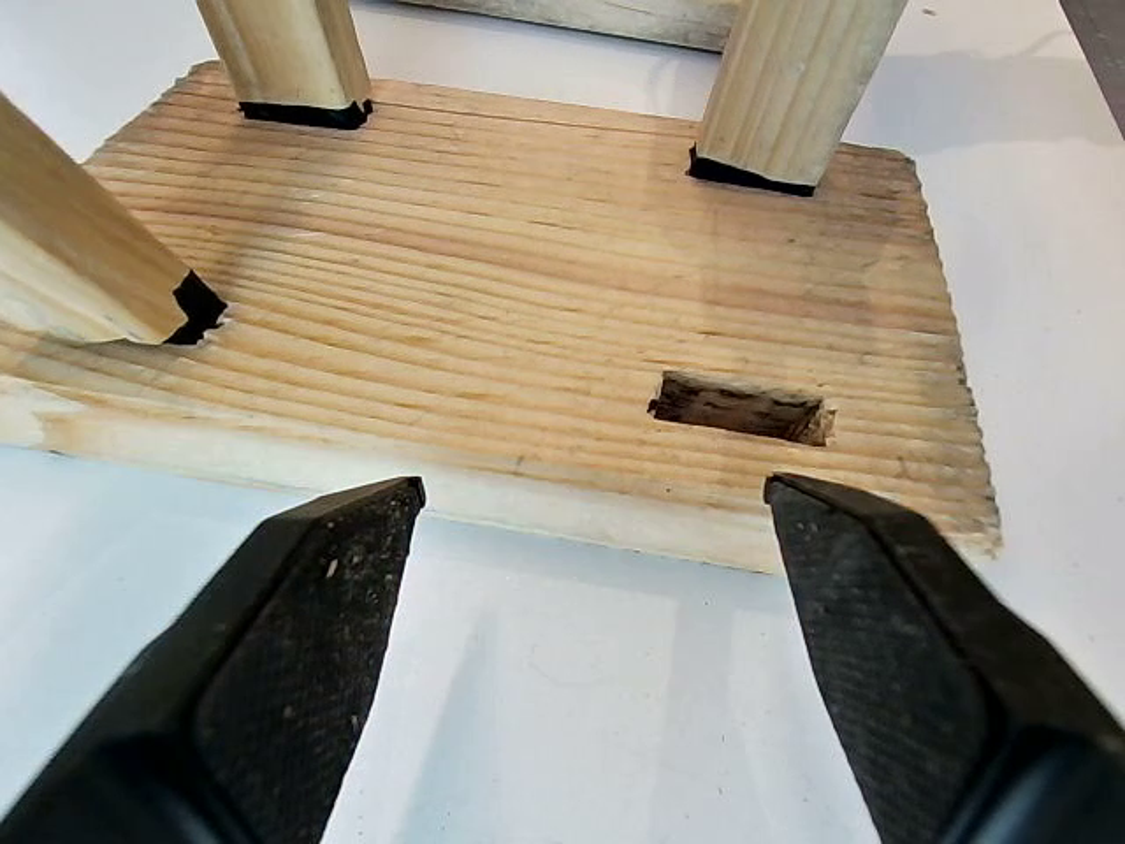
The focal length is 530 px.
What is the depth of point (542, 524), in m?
0.132
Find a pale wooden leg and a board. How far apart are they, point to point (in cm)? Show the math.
Pale wooden leg: at (798, 57), depth ~ 15.8 cm
Board: at (489, 298), depth ~ 15.2 cm
Offset across the image ~ 11.6 cm
Depth offset = 15.8 - 15.2 = 0.6 cm
Straight-line distance = sqrt(offset across the image**2 + depth offset**2) = sqrt(11.6**2 + 0.6**2) = 11.6 cm
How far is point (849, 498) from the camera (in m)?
0.078
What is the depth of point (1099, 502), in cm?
13.7
